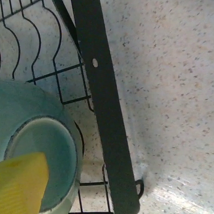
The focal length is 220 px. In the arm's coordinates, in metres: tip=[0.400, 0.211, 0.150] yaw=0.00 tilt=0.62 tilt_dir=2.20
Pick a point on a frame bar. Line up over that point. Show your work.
Frame bar: at (94, 55)
Spot straight below the gripper: (189, 119)
Error right in the image ≈ -0.072 m
Error up in the image ≈ 0.060 m
Image right, in the arm's axes = (cos(yaw), sin(yaw)) = (cos(0.00), sin(0.00)) = (1.000, 0.000)
Image up, in the arm's axes = (-sin(yaw), cos(yaw)) = (0.000, 1.000)
Move = error right * image right + error up * image up = -0.072 * (1.000, 0.000) + 0.060 * (0.000, 1.000) = (-0.072, 0.060) m
Target = tip + move = (0.400, 0.211) + (-0.072, 0.060) = (0.328, 0.271) m
Length of the move = sqrt((-0.072)^2 + 0.060^2) = 0.094 m
Lined up before moving (within 0.02 m)? 0.094 >= 0.02, so no
